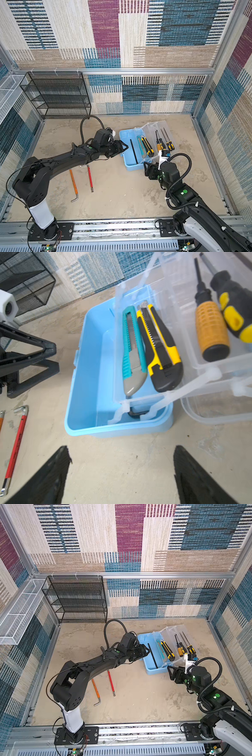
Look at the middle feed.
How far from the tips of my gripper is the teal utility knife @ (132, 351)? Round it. 0.13 meters
